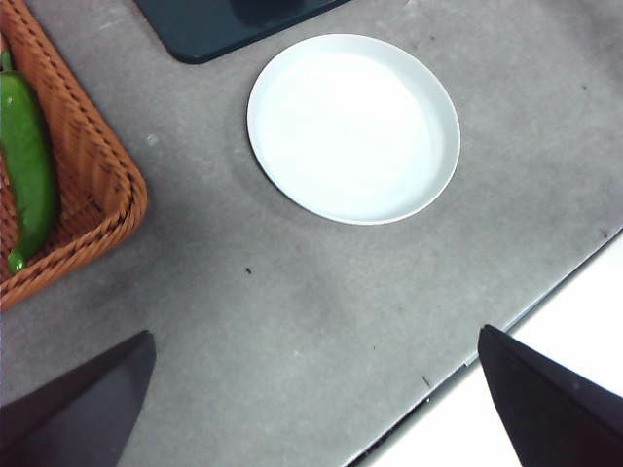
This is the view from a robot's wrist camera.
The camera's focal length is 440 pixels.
Operator: What lateral and vertical jog brings the TCP onto the line toward the long green pepper @ (24, 138)?
(A) 21 cm to the left, 2 cm down (B) 21 cm to the left, 2 cm up (C) 21 cm to the right, 2 cm down (D) 21 cm to the right, 2 cm up
Robot: (B) 21 cm to the left, 2 cm up
Operator: Relative to the fingertips, is the plate @ (353, 124) or the wicker basket @ (100, 180) nearer?
(A) the wicker basket (B) the plate
Robot: (A) the wicker basket
Operator: What's the along-axis gap between the gripper tips and the long green pepper @ (24, 138)?
(A) 21 cm (B) 15 cm (C) 10 cm (D) 7 cm
Robot: (A) 21 cm
